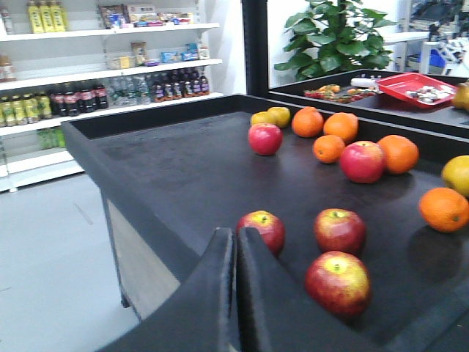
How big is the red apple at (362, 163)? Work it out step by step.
True span ≈ 9.2 cm
Edges: (362, 141), (362, 182)
Span in the image = 182 - 141 = 41 px
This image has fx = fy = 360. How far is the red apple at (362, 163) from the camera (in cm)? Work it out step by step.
Distance from the camera = focal length * true span / span in the image = 360 * 9.2 / 41 = 80.8 cm
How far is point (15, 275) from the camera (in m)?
1.662
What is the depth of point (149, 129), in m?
1.323
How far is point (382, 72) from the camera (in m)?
1.800
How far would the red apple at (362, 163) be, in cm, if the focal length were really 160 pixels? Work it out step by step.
Distance from the camera = focal length * true span / span in the image = 160 * 9.2 / 41 = 35.9 cm
